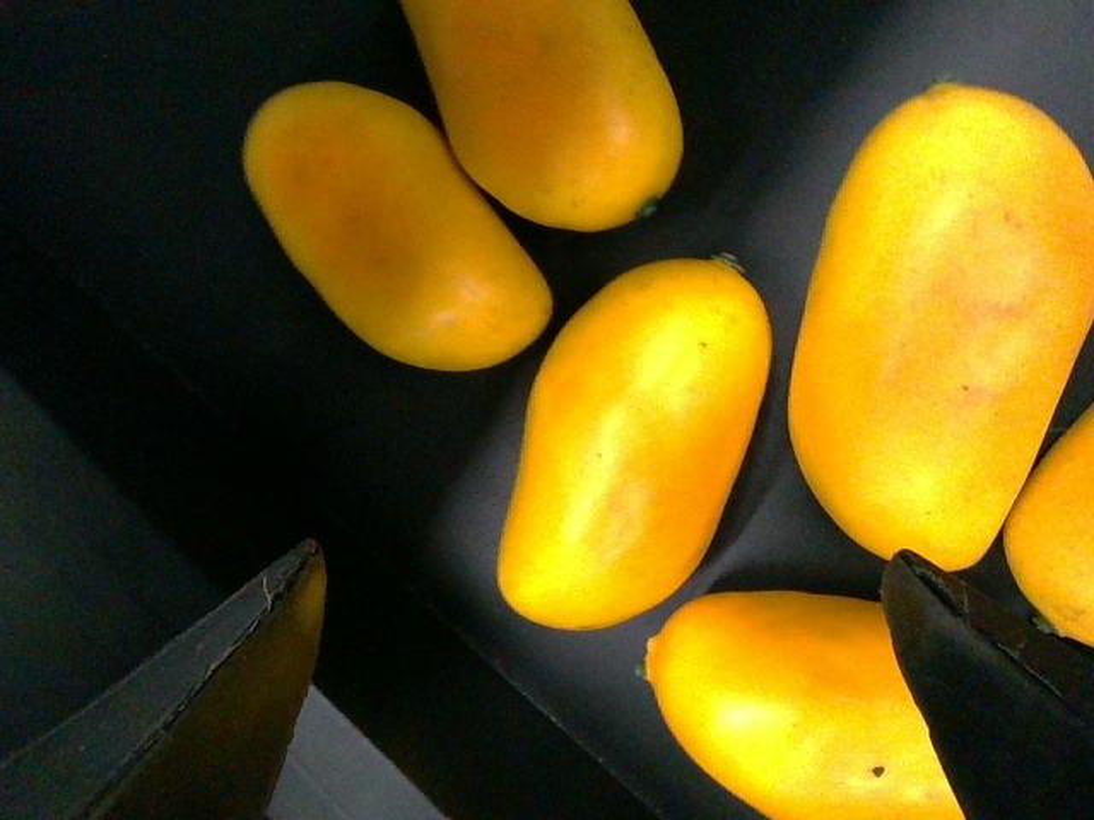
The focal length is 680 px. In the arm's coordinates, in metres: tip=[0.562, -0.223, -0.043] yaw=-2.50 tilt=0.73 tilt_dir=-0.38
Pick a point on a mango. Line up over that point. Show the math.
Mango: pixel (636, 441)
Going straight down, the gripper lands at: (739, 522)
Error right in the picture ≈ -0.018 m
Error up in the picture ≈ 0.022 m
Picture right, in the arm's axes = (cos(yaw), sin(yaw)) = (cos(-2.50), sin(-2.50)) = (-0.801, -0.598)
Picture up, in the arm's axes = (-sin(yaw), cos(yaw)) = (0.598, -0.801)
Move = error right · picture right + error up · picture up = -0.018 · (-0.801, -0.598) + 0.022 · (0.598, -0.801) = (0.028, -0.007) m
Goal = tip + move = (0.562, -0.223) + (0.028, -0.007) = (0.590, -0.230) m
Length of the move = √(0.028² + (-0.007)²) = 0.029 m
Lined up already (within 0.02 m)? 0.029 ≥ 0.02, so no
